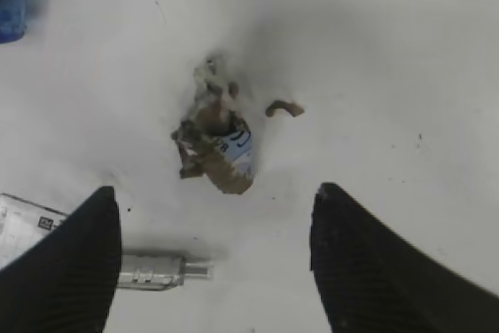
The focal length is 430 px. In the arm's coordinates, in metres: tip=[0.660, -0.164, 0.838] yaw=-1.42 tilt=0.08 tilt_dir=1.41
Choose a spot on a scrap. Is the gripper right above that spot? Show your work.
Scrap: at (217, 142)
Going straight down, the gripper lands at: (216, 164)
Error right in the picture ≈ 0.000 m
Error up in the picture ≈ 0.007 m
Picture right, in the arm's axes = (cos(yaw), sin(yaw)) = (cos(-1.42), sin(-1.42)) = (0.150, -0.989)
Picture up, in the arm's axes = (-sin(yaw), cos(yaw)) = (0.989, 0.150)
Move = error right * picture right + error up * picture up = 0.000 * (0.150, -0.989) + 0.007 * (0.989, 0.150) = (0.007, 0.001) m
Target = tip + move = (0.660, -0.164) + (0.007, 0.001) = (0.667, -0.163) m
Distance to move = sqrt(0.007^2 + 0.001^2) = 0.007 m
Lined up (within 0.02 m)? 0.007 < 0.02, so yes
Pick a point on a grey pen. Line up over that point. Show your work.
Grey pen: at (154, 272)
Going straight down, the gripper lands at: (216, 164)
Error right in the picture ≈ -0.024 m
Error up in the picture ≈ -0.055 m
Picture right, in the arm's axes = (cos(yaw), sin(yaw)) = (cos(-1.42), sin(-1.42)) = (0.150, -0.989)
Picture up, in the arm's axes = (-sin(yaw), cos(yaw)) = (0.989, 0.150)
Move = error right * picture right + error up * picture up = -0.024 * (0.150, -0.989) + (-0.055) * (0.989, 0.150) = (-0.058, 0.015) m
Target = tip + move = (0.660, -0.164) + (-0.058, 0.015) = (0.602, -0.149) m
Distance to move = sqrt((-0.058)^2 + 0.015^2) = 0.060 m
Already lined up (within 0.02 m)? 0.060 >= 0.02, so no
